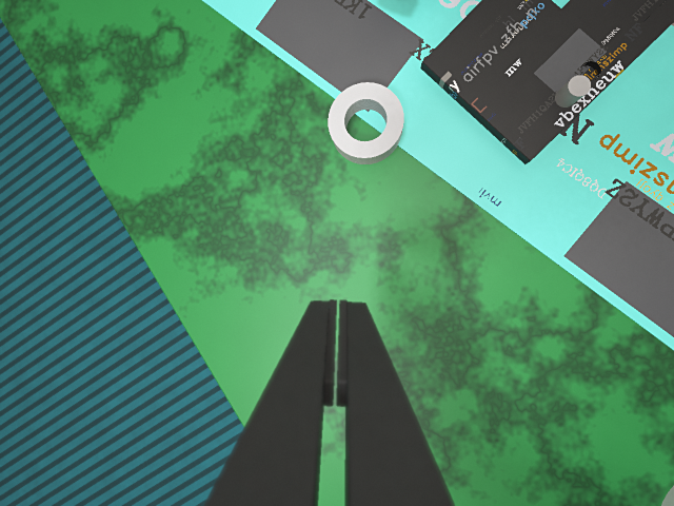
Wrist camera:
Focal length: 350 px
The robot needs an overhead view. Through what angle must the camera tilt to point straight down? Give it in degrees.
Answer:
7°
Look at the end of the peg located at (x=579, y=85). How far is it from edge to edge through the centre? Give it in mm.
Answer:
14mm
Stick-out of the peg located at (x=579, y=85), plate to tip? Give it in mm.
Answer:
18mm
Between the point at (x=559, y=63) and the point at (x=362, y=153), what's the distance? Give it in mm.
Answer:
156mm
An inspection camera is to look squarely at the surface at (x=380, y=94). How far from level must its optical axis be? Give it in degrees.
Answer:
90°
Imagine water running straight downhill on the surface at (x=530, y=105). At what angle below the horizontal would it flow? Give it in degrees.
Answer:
0°
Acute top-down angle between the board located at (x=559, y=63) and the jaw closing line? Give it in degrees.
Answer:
47°
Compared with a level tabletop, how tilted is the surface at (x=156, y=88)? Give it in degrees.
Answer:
0°
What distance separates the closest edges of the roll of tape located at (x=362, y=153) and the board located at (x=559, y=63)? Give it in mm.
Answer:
35mm
